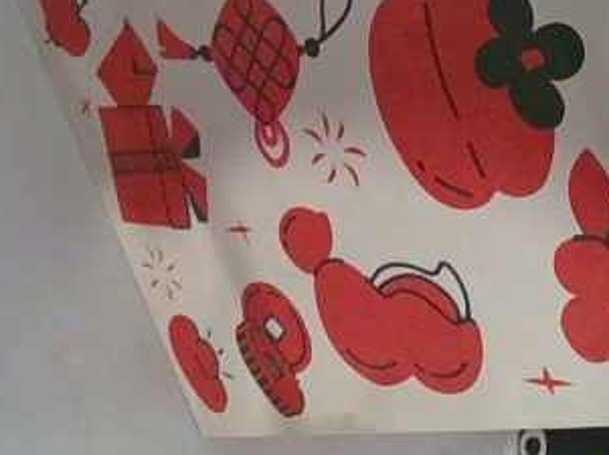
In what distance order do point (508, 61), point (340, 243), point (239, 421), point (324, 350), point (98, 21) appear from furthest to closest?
point (239, 421)
point (98, 21)
point (324, 350)
point (340, 243)
point (508, 61)

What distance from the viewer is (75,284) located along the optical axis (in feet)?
1.02

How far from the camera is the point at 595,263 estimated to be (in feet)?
0.57

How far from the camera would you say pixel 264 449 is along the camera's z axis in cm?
34.6

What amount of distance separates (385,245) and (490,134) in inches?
1.95

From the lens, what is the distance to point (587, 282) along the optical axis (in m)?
0.18

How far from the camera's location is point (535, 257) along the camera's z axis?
0.18 metres

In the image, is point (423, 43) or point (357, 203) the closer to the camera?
point (423, 43)

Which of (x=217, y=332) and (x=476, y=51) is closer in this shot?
(x=476, y=51)

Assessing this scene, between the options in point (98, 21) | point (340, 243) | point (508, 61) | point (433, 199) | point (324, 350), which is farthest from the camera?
point (98, 21)

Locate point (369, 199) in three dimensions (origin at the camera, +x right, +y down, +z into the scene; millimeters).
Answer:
(17, -8, 215)

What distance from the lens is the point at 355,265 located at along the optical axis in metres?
0.23

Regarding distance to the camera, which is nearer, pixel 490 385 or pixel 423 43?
pixel 423 43

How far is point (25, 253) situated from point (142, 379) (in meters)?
0.07

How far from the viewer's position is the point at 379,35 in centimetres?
19.3

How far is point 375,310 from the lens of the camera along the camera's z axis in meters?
0.23

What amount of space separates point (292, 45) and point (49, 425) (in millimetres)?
171

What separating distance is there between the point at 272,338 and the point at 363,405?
0.04 m

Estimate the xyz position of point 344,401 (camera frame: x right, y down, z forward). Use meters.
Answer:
(0.013, 0.056, 0.257)

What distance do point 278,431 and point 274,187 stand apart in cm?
9.8

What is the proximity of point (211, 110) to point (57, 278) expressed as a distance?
0.10 m

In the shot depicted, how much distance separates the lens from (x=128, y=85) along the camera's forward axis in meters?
0.28

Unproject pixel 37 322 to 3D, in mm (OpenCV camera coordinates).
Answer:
(-100, 36, 299)
